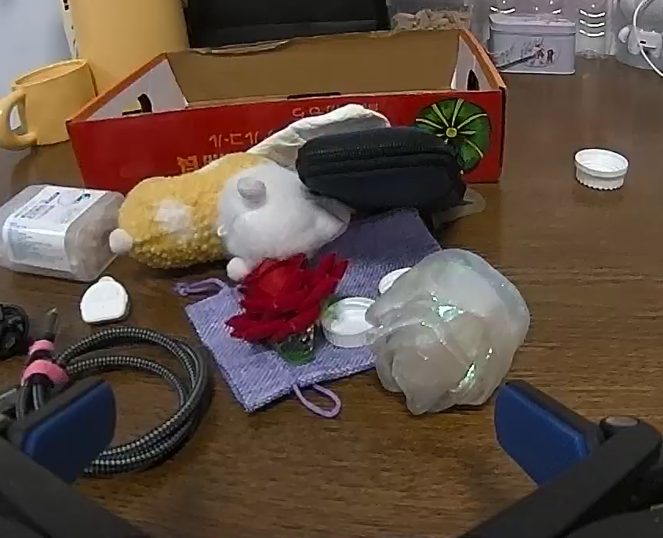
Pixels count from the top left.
point column 47, row 435 depth	9.6cm
real distance point column 241, row 498 to point column 64, row 92	52.5cm
sensor-to-point column 241, row 498 distance	20.8cm
depth of point column 194, row 201	31.5cm
point column 64, row 92 camera distance	57.0cm
point column 326, row 38 distance to camera	56.8cm
point column 492, row 379 depth from viewpoint	21.5cm
lens-to-point column 574, row 159 distance	42.9cm
